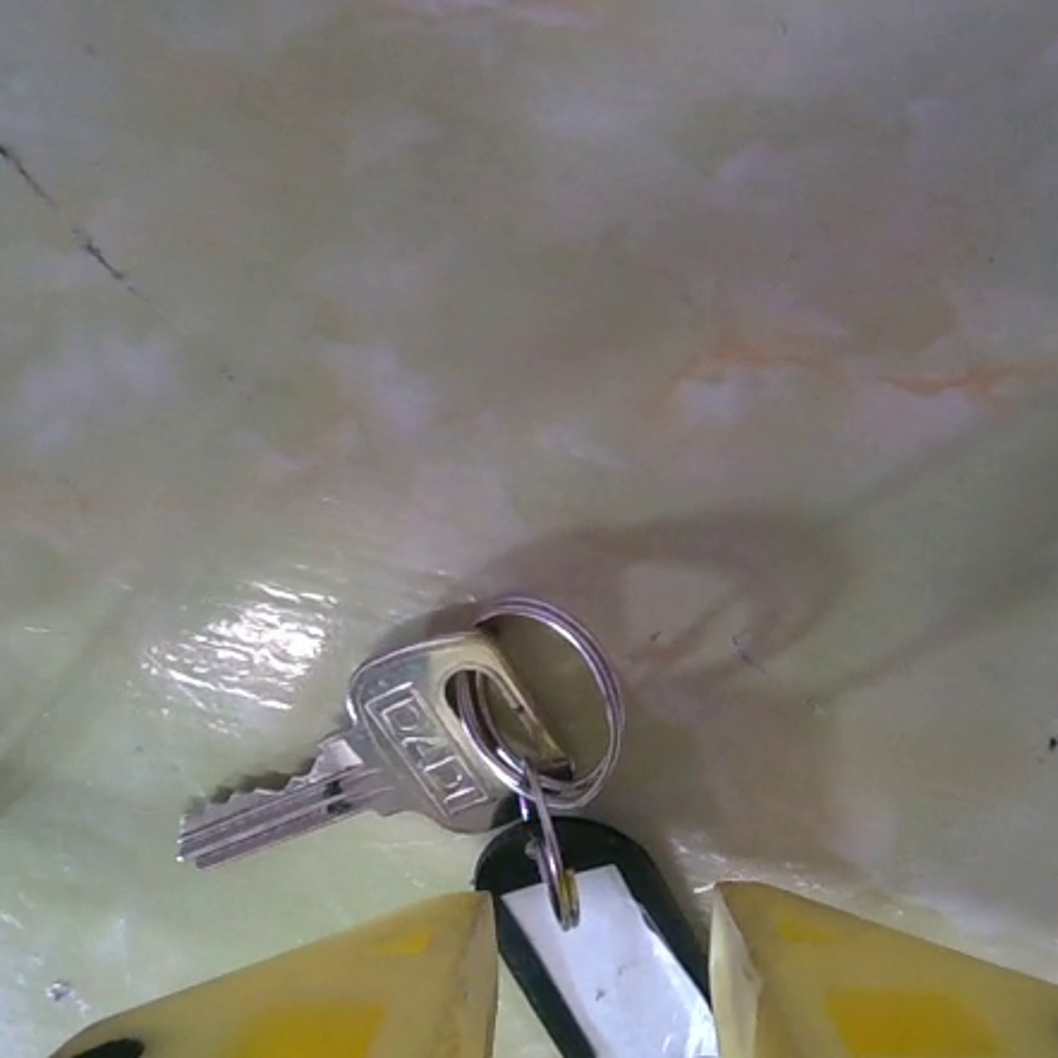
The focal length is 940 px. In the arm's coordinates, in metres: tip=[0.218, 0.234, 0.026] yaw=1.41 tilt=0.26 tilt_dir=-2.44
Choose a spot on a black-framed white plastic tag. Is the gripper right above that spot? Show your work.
Black-framed white plastic tag: at (616, 984)
Where the gripper would land: (622, 867)
Gap right in the image ≈ -0.002 m
Gap up in the image ≈ -0.015 m
Image right, in the arm's axes = (cos(yaw), sin(yaw)) = (cos(1.41), sin(1.41)) = (0.160, 0.987)
Image up, in the arm's axes = (-sin(yaw), cos(yaw)) = (-0.987, 0.160)
Move = gap right × image right + gap up × image up = -0.002 × (0.160, 0.987) + (-0.015) × (-0.987, 0.160) = (0.014, -0.004) m
New position = tip + move = (0.218, 0.234) + (0.014, -0.004) = (0.232, 0.230) m
Distance to move = √(0.014² + (-0.004)²) = 0.015 m
Lined up (within 0.02 m)? 0.015 < 0.02, so yes
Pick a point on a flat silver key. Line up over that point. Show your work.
Flat silver key: at (353, 776)
Where the gripper would land: (622, 867)
Gap right in the image ≈ -0.033 m
Gap up in the image ≈ 0.008 m
Image right, in the arm's axes = (cos(yaw), sin(yaw)) = (cos(1.41), sin(1.41)) = (0.160, 0.987)
Image up, in the arm's axes = (-sin(yaw), cos(yaw)) = (-0.987, 0.160)
Move = gap right × image right + gap up × image up = -0.033 × (0.160, 0.987) + 0.008 × (-0.987, 0.160) = (-0.013, -0.031) m
New position = tip + move = (0.218, 0.234) + (-0.013, -0.031) = (0.205, 0.203) m
Distance to move = √((-0.013)² + (-0.031)²) = 0.034 m
Lined up to begin with (within 0.02 m)? 0.034 ≥ 0.02, so no
